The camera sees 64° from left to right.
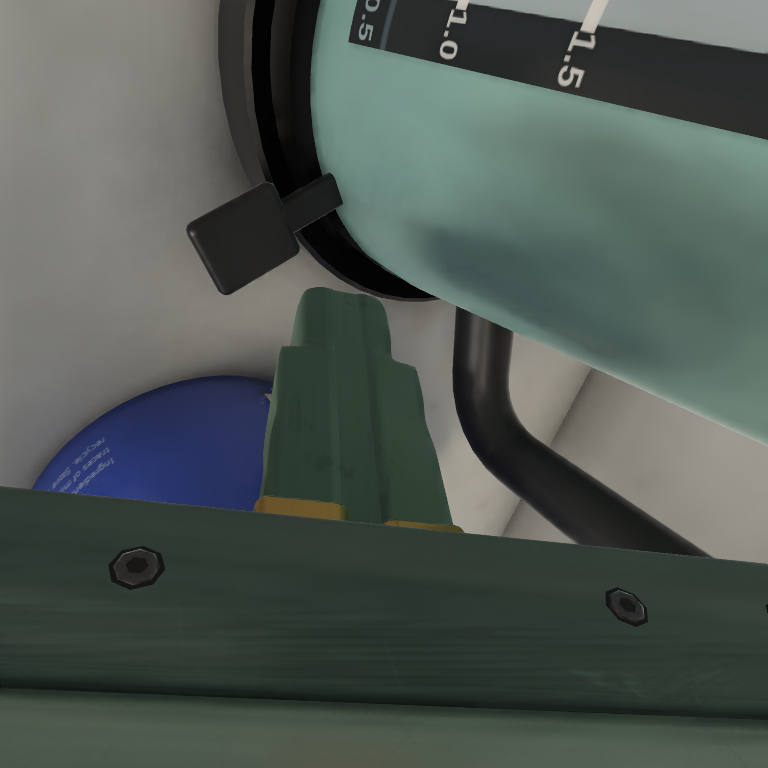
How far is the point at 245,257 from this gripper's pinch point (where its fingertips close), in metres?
0.05

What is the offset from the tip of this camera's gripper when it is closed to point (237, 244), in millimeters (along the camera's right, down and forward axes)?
(-32, -28, 34)

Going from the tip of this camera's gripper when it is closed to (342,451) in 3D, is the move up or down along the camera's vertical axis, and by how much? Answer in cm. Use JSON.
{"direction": "down", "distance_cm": 2.5}

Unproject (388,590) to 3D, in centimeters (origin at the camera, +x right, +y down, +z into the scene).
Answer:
(0.0, 2.0, 6.1)

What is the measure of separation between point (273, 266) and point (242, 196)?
2.4 cm

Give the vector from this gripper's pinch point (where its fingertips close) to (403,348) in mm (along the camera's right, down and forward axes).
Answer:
(21, -4, 155)

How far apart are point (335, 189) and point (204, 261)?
0.154 ft

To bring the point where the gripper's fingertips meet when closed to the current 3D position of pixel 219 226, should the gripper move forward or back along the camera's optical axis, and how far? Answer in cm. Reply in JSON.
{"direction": "forward", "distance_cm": 2.8}

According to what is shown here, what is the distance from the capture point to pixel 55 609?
0.169 ft

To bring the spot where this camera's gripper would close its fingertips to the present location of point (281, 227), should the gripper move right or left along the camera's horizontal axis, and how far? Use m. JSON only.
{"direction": "left", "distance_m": 0.020}

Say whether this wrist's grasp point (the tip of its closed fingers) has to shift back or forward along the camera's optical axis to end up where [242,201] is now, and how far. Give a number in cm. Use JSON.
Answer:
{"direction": "forward", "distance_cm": 2.9}

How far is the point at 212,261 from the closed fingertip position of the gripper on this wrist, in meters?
0.06

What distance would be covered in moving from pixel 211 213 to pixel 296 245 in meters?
0.03

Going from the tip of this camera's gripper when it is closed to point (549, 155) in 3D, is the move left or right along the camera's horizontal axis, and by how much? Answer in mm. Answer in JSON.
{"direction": "right", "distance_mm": 46}

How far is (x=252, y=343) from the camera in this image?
0.26 m

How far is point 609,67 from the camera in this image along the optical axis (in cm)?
11.3

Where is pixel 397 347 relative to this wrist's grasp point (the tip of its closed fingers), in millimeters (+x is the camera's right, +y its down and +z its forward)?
(18, -4, 152)

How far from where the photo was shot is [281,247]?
0.636ft

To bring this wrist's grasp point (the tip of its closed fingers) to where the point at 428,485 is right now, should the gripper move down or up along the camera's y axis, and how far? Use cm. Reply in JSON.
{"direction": "down", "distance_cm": 3.0}

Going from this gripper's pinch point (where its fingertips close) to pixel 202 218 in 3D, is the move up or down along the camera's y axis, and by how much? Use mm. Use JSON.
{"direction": "up", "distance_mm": 34}
